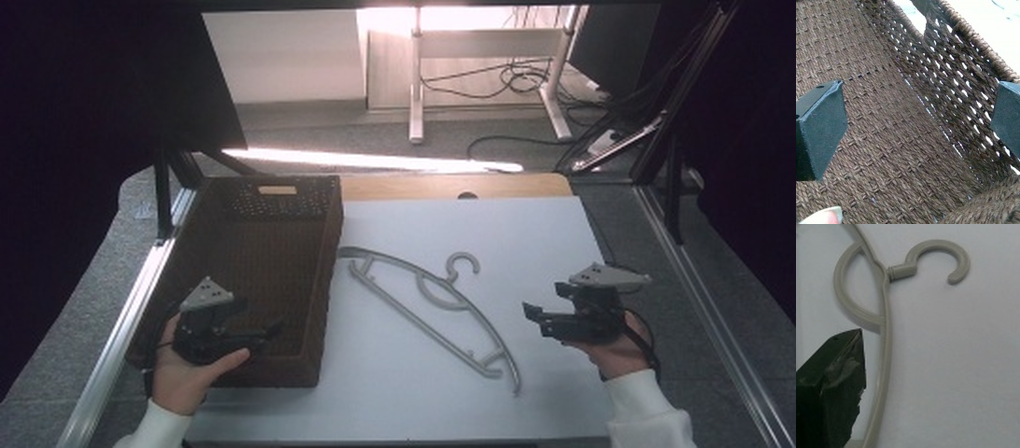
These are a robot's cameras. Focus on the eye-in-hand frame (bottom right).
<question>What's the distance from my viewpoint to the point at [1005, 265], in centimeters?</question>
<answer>27.7 centimeters.</answer>
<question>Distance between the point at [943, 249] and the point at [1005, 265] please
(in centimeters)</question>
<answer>6.6 centimeters.</answer>
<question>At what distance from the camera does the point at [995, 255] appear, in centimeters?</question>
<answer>28.5 centimeters.</answer>
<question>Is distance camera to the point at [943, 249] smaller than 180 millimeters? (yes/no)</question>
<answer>No.</answer>
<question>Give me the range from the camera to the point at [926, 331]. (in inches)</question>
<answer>9.7 inches.</answer>
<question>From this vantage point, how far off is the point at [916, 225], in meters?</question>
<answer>0.326 meters.</answer>
